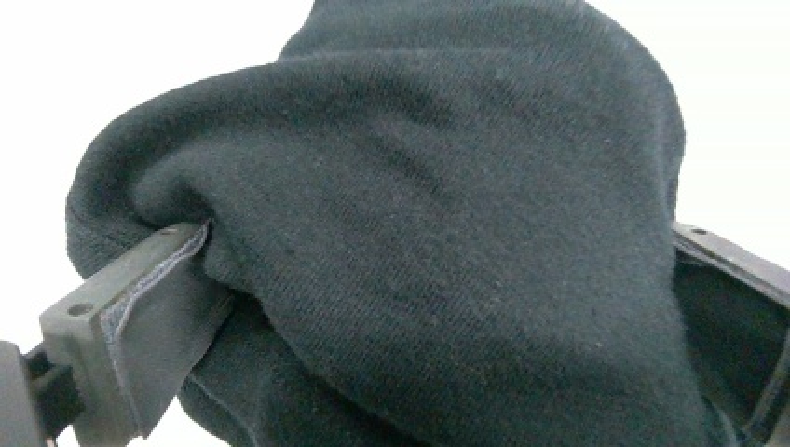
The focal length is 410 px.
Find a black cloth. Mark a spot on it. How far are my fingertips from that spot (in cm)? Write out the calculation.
Where the fingertips would meet: at (430, 230), depth ≈ 11.2 cm
Black cloth: at (438, 243), depth ≈ 6.3 cm
Forward = object depth − fingertip depth = 6.3 − 11.2 = -4.9 cm
Right of the fingertips ≈ -0.3 cm
Down from the fingertips ≈ 0.1 cm
Total distance = √(forward² + right² + down²) = √((-4.9)² + (-0.3)² + 0.1²) = 4.9 cm
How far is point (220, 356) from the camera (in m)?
0.086
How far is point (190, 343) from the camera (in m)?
0.080
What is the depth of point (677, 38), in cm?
20.0
